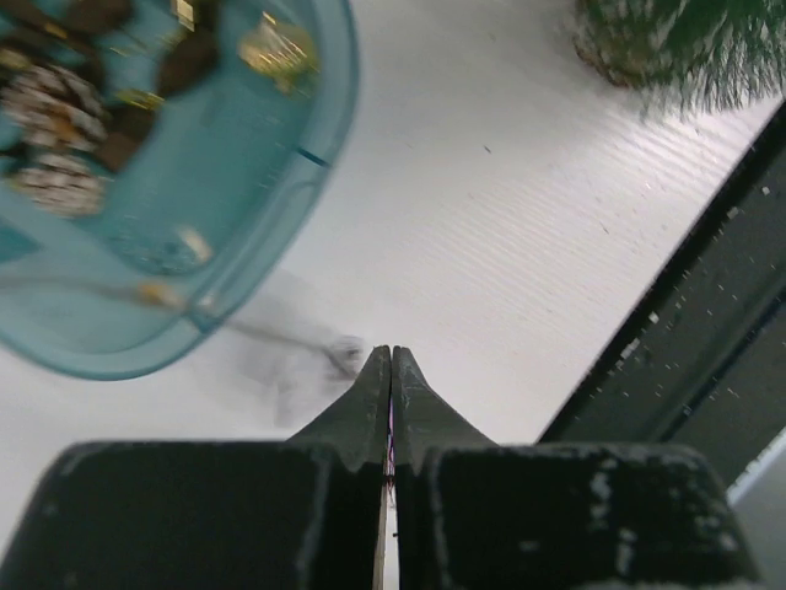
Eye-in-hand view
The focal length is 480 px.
Can you estimate how wide the small gold ornament at (279,49) actually is?
(A) 6.7 centimeters
(B) 3.4 centimeters
(C) 9.4 centimeters
(D) 4.8 centimeters
=> B
What's nearer the camera in this picture, the small gold ornament at (279,49) or the teal plastic tray at (236,160)?
(A) the teal plastic tray
(B) the small gold ornament
=> B
